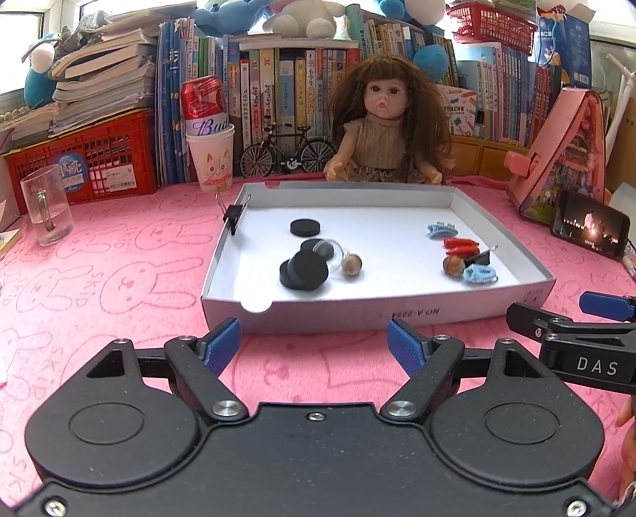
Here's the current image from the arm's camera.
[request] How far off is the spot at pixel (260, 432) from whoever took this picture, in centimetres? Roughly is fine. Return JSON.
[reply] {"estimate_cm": 5}
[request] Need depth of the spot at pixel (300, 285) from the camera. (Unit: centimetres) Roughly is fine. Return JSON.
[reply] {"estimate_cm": 24}
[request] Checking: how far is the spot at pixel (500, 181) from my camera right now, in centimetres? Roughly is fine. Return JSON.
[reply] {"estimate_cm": 51}
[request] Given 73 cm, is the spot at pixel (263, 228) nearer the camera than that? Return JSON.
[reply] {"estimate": true}
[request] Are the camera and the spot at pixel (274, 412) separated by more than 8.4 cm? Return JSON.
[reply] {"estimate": false}
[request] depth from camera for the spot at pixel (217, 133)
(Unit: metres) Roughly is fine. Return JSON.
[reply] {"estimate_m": 0.39}
